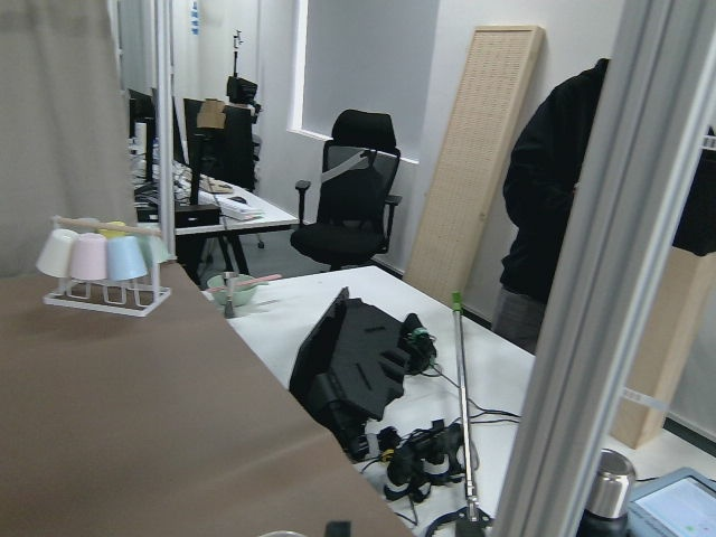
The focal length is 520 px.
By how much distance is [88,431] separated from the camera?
2.505 feet

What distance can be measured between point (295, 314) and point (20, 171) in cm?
75.0

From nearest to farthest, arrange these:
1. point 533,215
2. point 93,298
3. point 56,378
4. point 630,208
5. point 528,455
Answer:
1. point 630,208
2. point 528,455
3. point 56,378
4. point 93,298
5. point 533,215

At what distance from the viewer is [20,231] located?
127.6 centimetres

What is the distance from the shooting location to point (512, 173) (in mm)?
1397

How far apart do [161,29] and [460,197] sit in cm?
204.2

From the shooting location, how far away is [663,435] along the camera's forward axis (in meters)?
1.026

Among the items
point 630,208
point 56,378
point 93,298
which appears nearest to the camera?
point 630,208

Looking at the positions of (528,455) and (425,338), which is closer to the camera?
(528,455)

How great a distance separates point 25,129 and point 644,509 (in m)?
1.466

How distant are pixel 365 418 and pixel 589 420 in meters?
0.482

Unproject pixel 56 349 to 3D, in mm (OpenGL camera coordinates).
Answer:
(-567, -155, -967)

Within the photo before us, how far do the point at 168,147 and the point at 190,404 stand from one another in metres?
0.504

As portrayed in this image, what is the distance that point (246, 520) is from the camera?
636mm

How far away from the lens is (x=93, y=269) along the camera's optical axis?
1.089 meters

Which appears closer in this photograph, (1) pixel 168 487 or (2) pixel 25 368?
(1) pixel 168 487

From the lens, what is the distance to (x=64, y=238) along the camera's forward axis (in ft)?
3.600

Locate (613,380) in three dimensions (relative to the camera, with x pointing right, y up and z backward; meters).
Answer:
(0.191, -0.086, -0.389)

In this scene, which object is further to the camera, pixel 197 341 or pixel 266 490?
pixel 197 341

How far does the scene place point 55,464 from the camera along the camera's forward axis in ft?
2.287

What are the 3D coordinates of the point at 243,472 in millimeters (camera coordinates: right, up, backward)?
(-159, -282, -709)

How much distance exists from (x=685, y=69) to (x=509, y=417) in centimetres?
84.9

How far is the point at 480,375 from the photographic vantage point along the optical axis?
1.194 metres
